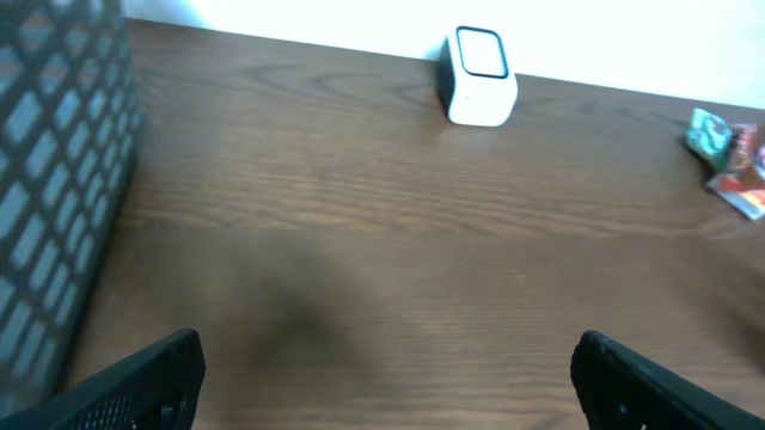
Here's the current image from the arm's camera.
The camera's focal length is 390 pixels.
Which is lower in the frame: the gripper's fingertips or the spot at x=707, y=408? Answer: The spot at x=707, y=408 is lower in the frame.
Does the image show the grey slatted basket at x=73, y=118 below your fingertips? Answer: No.
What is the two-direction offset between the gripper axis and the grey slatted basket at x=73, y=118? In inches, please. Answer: The sideways and vertical offset from the gripper's axis to the grey slatted basket at x=73, y=118 is 7.1 in to the left and 1.0 in up.
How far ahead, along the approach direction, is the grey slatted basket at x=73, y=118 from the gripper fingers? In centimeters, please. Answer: 15.4 cm forward.
